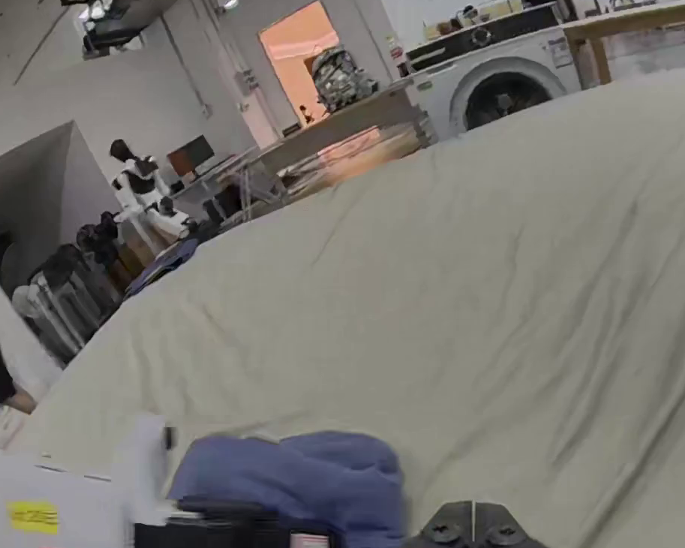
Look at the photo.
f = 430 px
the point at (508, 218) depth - 49.6 cm.
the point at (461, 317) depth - 38.2 cm.
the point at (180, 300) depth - 97.6 cm.
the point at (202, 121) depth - 645.1 cm.
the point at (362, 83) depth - 181.9 cm.
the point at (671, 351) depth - 21.7 cm.
